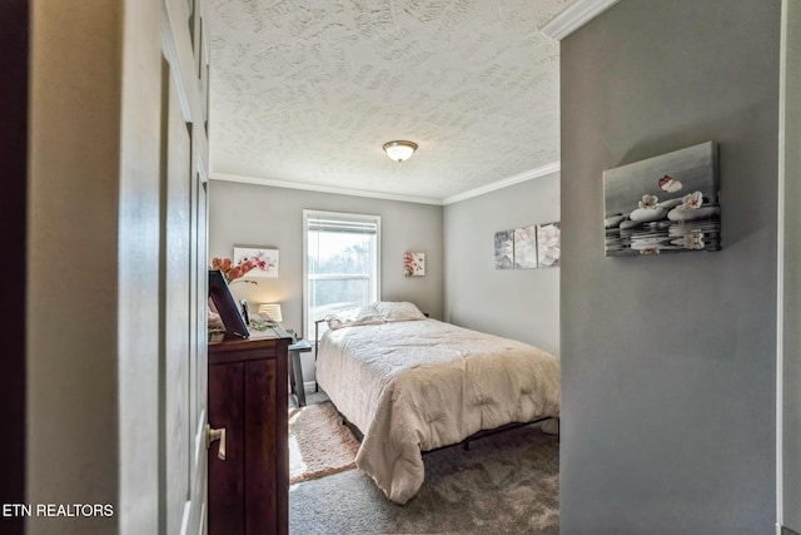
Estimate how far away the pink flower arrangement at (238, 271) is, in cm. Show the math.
Endpoints: (211, 267), (266, 266)
True size ≈ 25.3 cm
Size in pixels = √((266 - 211)² + (267 - 266)²) = 55 px
Focal length ≈ 360 px
Depth = focal length × true size / size in pixels = 360 × 25.3 / 55 = 165.6 cm
